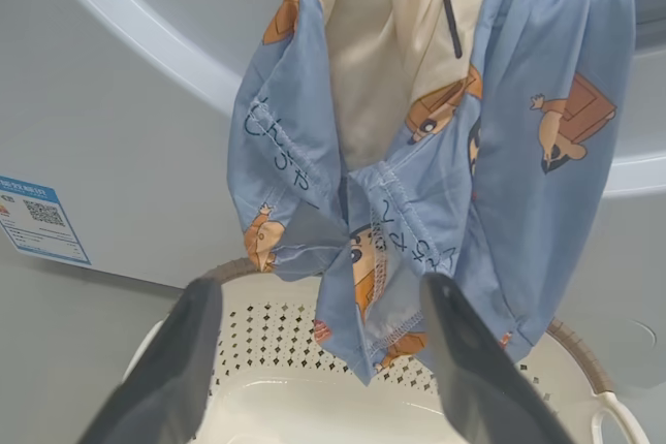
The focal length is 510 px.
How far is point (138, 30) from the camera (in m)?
0.24
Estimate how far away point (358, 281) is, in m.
0.25
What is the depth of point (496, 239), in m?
0.25
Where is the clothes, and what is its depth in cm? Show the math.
Pixel: (530, 149)
Edge pixels: (260, 44), (610, 164)
Size in the image = √((610 − 260)² + (164 − 44)²) = 370 px
Real size ≈ 16.6 cm
Distance from the camera = focal length × real size / size in the image = 510 × 16.6 / 370 = 22.9 cm
